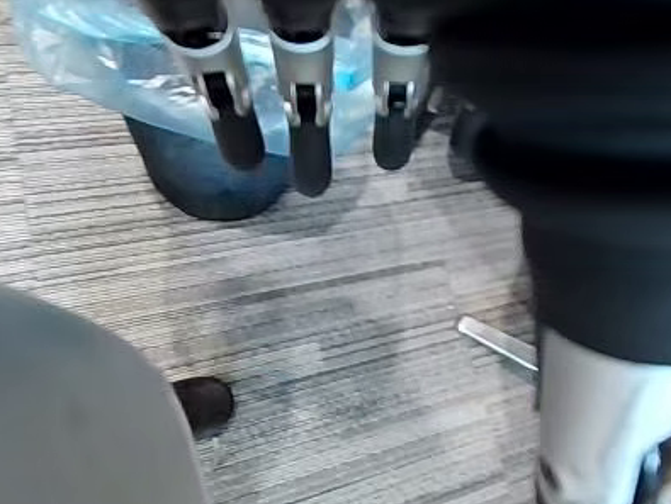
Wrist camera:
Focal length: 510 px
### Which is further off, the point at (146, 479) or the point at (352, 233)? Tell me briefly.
The point at (352, 233) lies farther out.

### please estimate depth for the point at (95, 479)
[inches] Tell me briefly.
Maybe 5.4 in.

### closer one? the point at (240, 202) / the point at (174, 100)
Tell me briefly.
It looks like the point at (174, 100) is nearer.

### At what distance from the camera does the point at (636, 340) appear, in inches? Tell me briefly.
It's about 2.3 in away.

